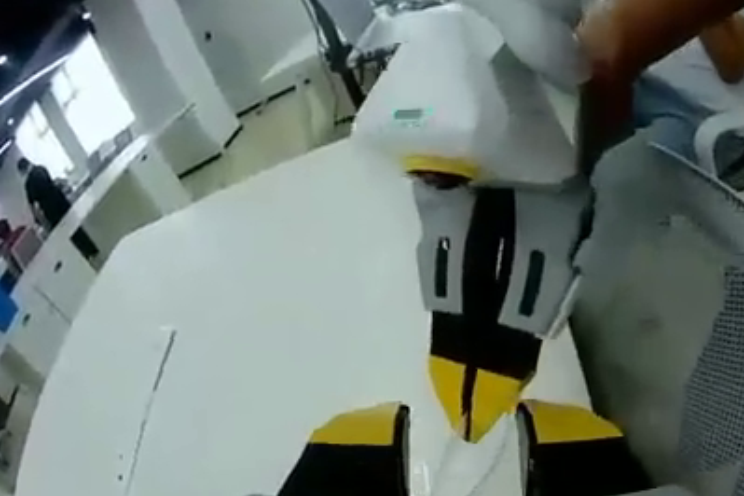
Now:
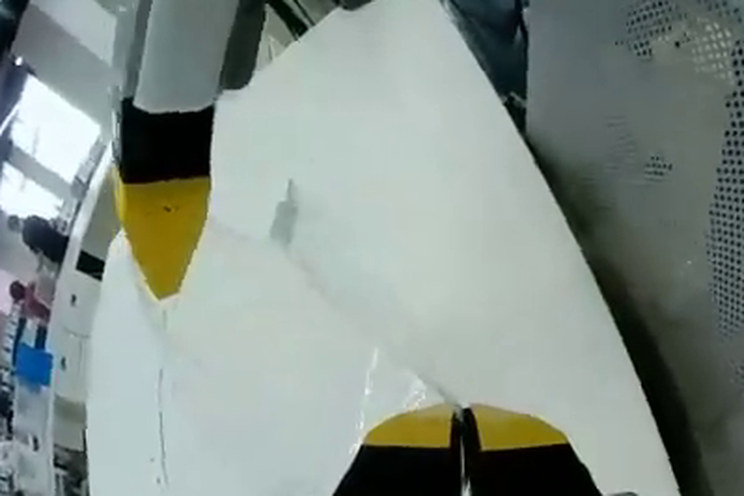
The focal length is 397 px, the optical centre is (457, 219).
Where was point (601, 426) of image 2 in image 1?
out of view
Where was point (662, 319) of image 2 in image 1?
[639, 454]
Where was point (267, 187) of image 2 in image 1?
[315, 265]
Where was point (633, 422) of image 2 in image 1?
out of view
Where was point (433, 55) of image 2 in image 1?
hidden
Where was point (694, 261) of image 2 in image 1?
[672, 415]
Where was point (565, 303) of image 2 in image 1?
hidden
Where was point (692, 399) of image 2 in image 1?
out of view
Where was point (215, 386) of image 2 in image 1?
[219, 422]
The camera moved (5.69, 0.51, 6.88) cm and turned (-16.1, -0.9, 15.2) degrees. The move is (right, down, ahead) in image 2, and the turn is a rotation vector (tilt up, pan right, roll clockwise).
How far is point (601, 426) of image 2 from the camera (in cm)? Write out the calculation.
Same point in image 1: out of view, so can't triangulate
Depth ≈ 18.9 cm
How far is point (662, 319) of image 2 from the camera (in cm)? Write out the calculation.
Same point in image 1: (639, 454)
Lens distortion: too large to triangulate
Depth ≈ 20.6 cm
